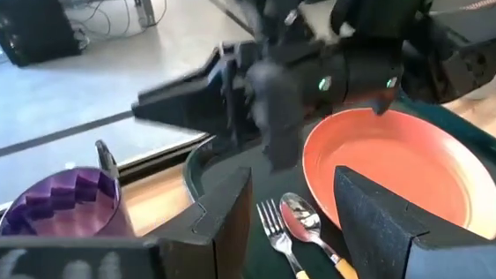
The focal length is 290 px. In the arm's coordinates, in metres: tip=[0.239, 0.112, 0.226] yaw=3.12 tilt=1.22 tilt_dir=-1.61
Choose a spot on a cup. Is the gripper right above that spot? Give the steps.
Cup: pixel (70, 207)
Where the gripper would land: below the image
Error right in the image ~ -0.196 m
Error up in the image ~ 0.088 m
Image right, in the arm's axes = (cos(yaw), sin(yaw)) = (cos(3.12), sin(3.12)) = (-1.000, 0.022)
Image up, in the arm's axes = (-sin(yaw), cos(yaw)) = (-0.022, -1.000)
Move = error right * image right + error up * image up = -0.196 * (-1.000, 0.022) + 0.088 * (-0.022, -1.000) = (0.194, -0.092) m
New position = tip + move = (0.239, 0.112) + (0.194, -0.092) = (0.433, 0.020) m
Distance to move = sqrt(0.194**2 + (-0.092)**2) = 0.215 m
Lined up (within 0.02 m)? 0.215 >= 0.02, so no
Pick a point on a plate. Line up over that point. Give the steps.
Plate: pixel (390, 146)
Where the gripper would land: below the image
Error right in the image ~ 0.189 m
Error up in the image ~ 0.259 m
Image right, in the arm's axes = (cos(yaw), sin(yaw)) = (cos(3.12), sin(3.12)) = (-1.000, 0.022)
Image up, in the arm's axes = (-sin(yaw), cos(yaw)) = (-0.022, -1.000)
Move = error right * image right + error up * image up = 0.189 * (-1.000, 0.022) + 0.259 * (-0.022, -1.000) = (-0.195, -0.255) m
New position = tip + move = (0.239, 0.112) + (-0.195, -0.255) = (0.044, -0.143) m
Distance to move = sqrt((-0.195)**2 + (-0.255)**2) = 0.321 m
Lined up to begin with (within 0.02 m)? 0.321 >= 0.02, so no
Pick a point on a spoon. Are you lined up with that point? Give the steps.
Spoon: pixel (302, 222)
Where the gripper would land: below the image
Error right in the image ~ 0.039 m
Error up in the image ~ 0.124 m
Image right, in the arm's axes = (cos(yaw), sin(yaw)) = (cos(3.12), sin(3.12)) = (-1.000, 0.022)
Image up, in the arm's axes = (-sin(yaw), cos(yaw)) = (-0.022, -1.000)
Move = error right * image right + error up * image up = 0.039 * (-1.000, 0.022) + 0.124 * (-0.022, -1.000) = (-0.042, -0.123) m
New position = tip + move = (0.239, 0.112) + (-0.042, -0.123) = (0.197, -0.011) m
Distance to move = sqrt((-0.042)**2 + (-0.123)**2) = 0.130 m
Lined up (within 0.02 m)? 0.130 >= 0.02, so no
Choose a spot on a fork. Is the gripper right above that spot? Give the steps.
Fork: pixel (270, 214)
Where the gripper would land: below the image
Error right in the image ~ -0.001 m
Error up in the image ~ 0.136 m
Image right, in the arm's axes = (cos(yaw), sin(yaw)) = (cos(3.12), sin(3.12)) = (-1.000, 0.022)
Image up, in the arm's axes = (-sin(yaw), cos(yaw)) = (-0.022, -1.000)
Move = error right * image right + error up * image up = -0.001 * (-1.000, 0.022) + 0.136 * (-0.022, -1.000) = (-0.002, -0.136) m
New position = tip + move = (0.239, 0.112) + (-0.002, -0.136) = (0.237, -0.024) m
Distance to move = sqrt((-0.002)**2 + (-0.136)**2) = 0.136 m
Lined up (within 0.02 m)? 0.136 >= 0.02, so no
